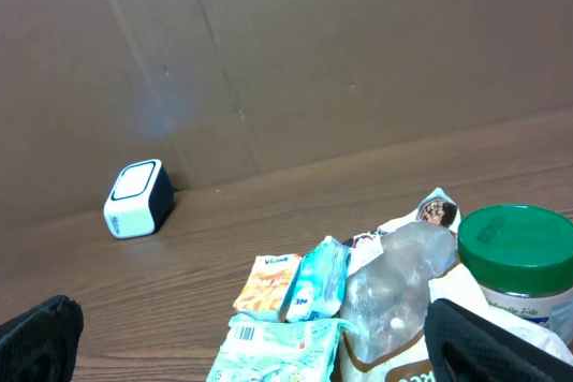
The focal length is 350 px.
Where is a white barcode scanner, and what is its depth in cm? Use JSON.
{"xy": [137, 208], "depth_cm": 55.2}
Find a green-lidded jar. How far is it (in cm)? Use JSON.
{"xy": [518, 240], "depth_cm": 21.8}
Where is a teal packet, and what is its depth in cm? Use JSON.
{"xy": [321, 281], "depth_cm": 30.2}
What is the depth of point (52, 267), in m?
0.585
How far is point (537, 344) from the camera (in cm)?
19.7
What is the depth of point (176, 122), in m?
0.640
